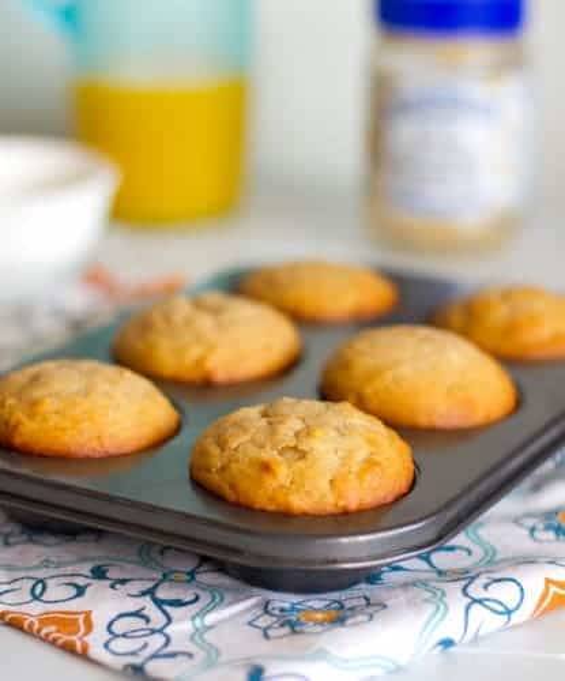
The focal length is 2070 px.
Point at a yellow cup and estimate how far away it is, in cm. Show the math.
Position in the image: (168, 143)
Edge pixels: (74, 97), (241, 180)
Size in pixels = √((241 - 74)² + (180 - 97)²) = 186 px
Physical size ≈ 9.6 cm
Depth = focal length × physical size / size in pixels = 2070 × 9.6 / 186 = 106.8 cm
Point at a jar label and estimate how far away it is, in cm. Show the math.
Position in the image: (454, 147)
Edge pixels: (380, 194), (526, 101)
Size in pixels = √((526 - 380)² + (194 - 101)²) = 173 px
Physical size ≈ 8.2 cm
Depth = focal length × physical size / size in pixels = 2070 × 8.2 / 173 = 98.1 cm
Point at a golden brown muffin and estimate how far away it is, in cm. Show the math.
Position in the image: (302, 459)
Edge pixels: (194, 454), (411, 465)
Size in pixels = √((411 - 194)² + (465 - 454)²) = 217 px
Physical size ≈ 7.3 cm
Depth = focal length × physical size / size in pixels = 2070 × 7.3 / 217 = 69.6 cm
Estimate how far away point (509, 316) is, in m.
0.816
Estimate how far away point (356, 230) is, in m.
1.078
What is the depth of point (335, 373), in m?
0.767
